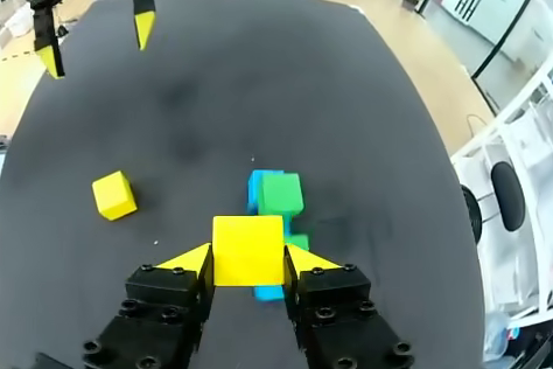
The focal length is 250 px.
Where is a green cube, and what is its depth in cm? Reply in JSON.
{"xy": [279, 197], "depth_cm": 18.2}
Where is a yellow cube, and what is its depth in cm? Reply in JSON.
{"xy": [113, 195], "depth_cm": 18.9}
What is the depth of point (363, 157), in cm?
28.8
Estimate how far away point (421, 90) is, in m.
1.759
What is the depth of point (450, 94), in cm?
187.4
